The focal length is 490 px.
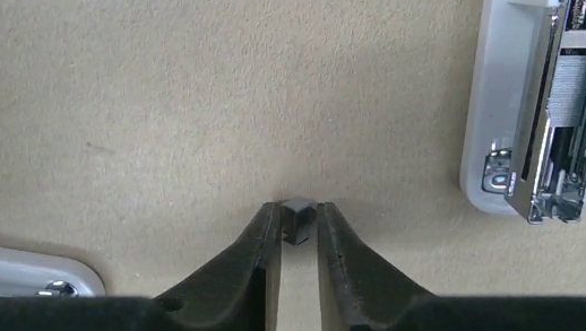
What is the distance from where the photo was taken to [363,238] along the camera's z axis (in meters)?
0.160

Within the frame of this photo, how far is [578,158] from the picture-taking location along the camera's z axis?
119 mm

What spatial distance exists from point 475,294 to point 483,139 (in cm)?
6.3

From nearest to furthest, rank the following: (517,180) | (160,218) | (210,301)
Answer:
1. (210,301)
2. (517,180)
3. (160,218)

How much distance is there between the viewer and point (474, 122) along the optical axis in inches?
5.45

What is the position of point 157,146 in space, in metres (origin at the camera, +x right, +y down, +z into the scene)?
(-0.039, -0.006, 0.144)

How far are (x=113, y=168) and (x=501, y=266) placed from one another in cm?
13.1

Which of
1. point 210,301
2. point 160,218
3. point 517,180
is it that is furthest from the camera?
point 160,218

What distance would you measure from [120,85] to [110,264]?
5.9cm

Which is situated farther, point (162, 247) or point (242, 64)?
point (162, 247)

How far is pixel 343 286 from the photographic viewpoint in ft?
0.280

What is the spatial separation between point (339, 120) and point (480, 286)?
0.080 meters

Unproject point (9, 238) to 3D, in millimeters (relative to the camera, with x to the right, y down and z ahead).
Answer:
(-87, 23, 153)

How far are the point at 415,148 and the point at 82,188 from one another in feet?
0.331

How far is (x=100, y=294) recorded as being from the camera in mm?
156

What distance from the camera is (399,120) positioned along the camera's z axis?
14.5cm

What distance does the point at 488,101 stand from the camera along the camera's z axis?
0.440 feet

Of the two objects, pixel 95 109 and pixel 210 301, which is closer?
pixel 210 301

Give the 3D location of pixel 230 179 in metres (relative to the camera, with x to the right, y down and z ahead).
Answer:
(-0.019, 0.004, 0.149)

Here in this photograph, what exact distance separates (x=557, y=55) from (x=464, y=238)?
7.2cm

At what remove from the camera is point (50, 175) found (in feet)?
0.477

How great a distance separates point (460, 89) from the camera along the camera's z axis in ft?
0.467

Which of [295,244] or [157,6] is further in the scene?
[295,244]
